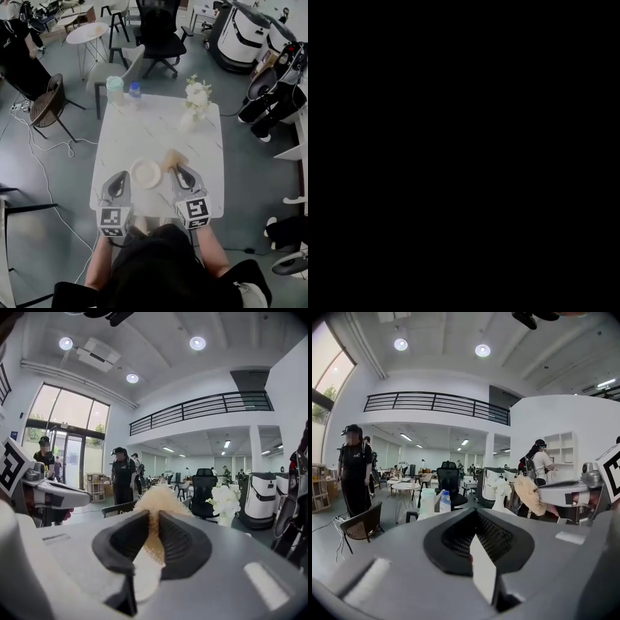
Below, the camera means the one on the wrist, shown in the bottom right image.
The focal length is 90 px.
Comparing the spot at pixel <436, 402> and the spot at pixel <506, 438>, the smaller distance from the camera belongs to the spot at pixel <436, 402>.
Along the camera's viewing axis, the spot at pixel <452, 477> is 6.6 feet out.
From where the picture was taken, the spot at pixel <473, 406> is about 10.5 feet away.
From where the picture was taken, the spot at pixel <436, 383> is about 9.0 feet away.
